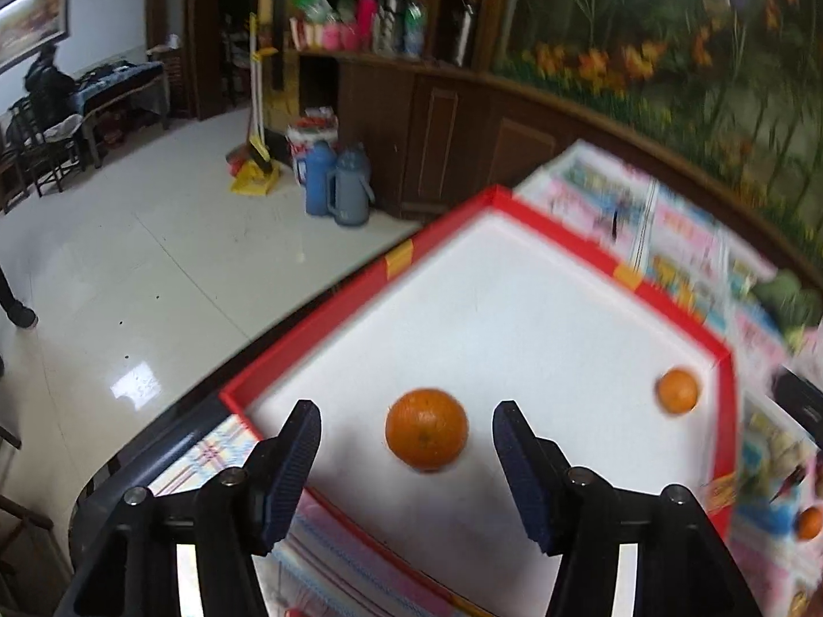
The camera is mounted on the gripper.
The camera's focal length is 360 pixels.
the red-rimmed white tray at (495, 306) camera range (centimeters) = 22
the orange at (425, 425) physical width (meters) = 0.03
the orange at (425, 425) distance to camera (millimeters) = 134
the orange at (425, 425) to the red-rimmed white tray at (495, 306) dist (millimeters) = 114
